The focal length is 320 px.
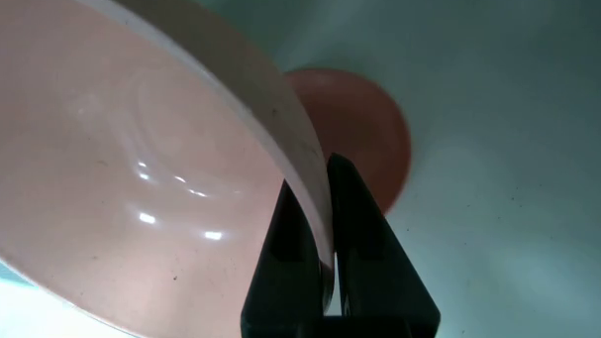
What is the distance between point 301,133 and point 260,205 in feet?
0.227

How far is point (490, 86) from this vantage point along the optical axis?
0.680 feet

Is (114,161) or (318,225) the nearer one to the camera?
(318,225)

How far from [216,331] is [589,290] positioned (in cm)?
17.0

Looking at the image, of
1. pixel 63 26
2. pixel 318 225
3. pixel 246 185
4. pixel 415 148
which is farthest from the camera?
pixel 415 148

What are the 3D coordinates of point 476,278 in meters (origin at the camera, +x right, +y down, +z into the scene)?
(0.089, 0.055, 0.161)

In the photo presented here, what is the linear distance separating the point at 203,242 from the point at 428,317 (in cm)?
11.8

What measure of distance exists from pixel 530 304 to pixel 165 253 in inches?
6.93

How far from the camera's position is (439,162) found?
19.5cm

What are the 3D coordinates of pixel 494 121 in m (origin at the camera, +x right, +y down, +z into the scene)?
(0.118, -0.029, 0.195)

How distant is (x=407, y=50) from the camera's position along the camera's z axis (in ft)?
0.807

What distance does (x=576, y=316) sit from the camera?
143 millimetres

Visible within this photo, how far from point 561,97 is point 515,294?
120 mm

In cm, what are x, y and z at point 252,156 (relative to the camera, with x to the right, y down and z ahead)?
(-2.0, -0.5, 13.7)

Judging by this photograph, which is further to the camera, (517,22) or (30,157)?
(517,22)

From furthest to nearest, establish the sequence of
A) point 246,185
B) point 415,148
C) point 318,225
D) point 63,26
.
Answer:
point 415,148 → point 246,185 → point 63,26 → point 318,225

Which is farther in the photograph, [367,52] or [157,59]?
[367,52]

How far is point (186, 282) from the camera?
0.152m

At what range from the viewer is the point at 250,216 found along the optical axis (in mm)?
148

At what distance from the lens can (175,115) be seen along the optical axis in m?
0.135

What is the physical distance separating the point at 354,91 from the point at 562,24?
0.140m

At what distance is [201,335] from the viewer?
0.142m

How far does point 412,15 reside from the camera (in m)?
0.261
